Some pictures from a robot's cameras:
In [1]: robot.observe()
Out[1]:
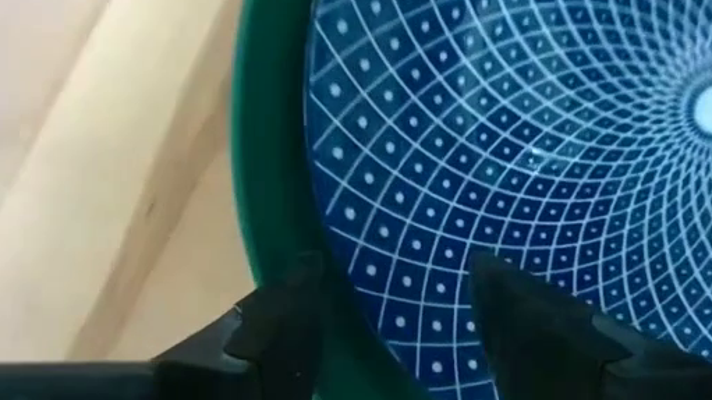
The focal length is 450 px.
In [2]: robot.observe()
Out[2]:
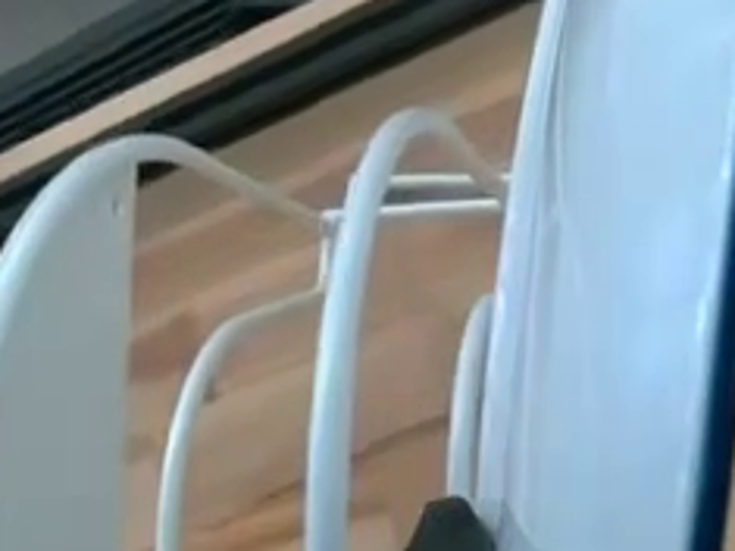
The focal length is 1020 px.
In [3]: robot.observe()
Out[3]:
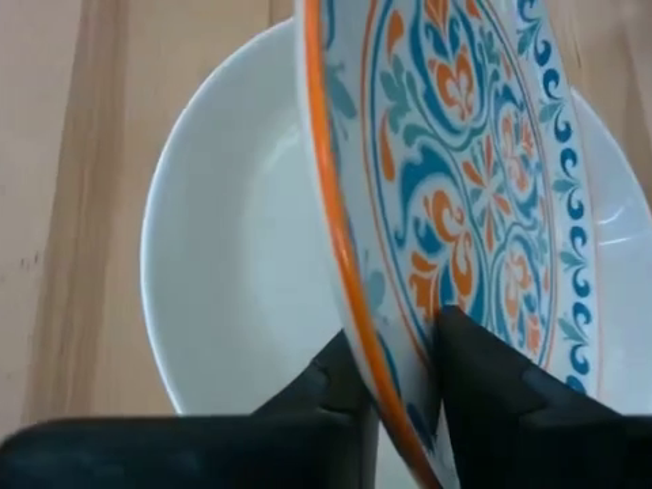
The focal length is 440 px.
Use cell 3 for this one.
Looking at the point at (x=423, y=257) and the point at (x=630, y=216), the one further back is the point at (x=630, y=216).
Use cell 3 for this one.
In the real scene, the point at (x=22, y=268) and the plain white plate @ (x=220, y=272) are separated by 2.4 in, point to point.
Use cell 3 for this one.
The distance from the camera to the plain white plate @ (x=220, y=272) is 6.3 in.
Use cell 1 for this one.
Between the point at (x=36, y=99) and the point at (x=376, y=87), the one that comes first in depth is the point at (x=376, y=87).
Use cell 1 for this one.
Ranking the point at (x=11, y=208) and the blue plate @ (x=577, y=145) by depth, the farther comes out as the point at (x=11, y=208).
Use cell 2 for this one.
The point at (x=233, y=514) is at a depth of 15.1 in.
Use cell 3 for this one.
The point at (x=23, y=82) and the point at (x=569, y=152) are 7.9 in apart.
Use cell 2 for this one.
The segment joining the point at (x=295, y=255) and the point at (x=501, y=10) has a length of 4.8 in.
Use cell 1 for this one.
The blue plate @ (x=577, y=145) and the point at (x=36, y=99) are 6.7 in apart.
